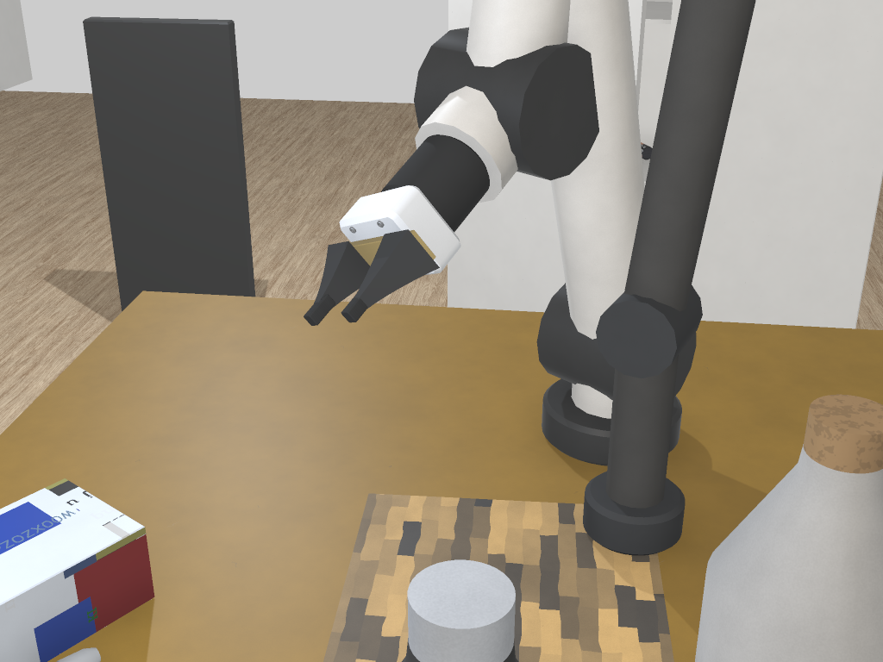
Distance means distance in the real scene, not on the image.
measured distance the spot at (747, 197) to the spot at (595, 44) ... 1.235 m
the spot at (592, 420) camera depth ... 0.948 m
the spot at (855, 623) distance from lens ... 0.387 m
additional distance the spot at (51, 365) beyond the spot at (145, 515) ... 1.693 m
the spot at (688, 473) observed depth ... 0.934 m
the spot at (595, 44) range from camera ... 0.763 m
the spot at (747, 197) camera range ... 1.919 m
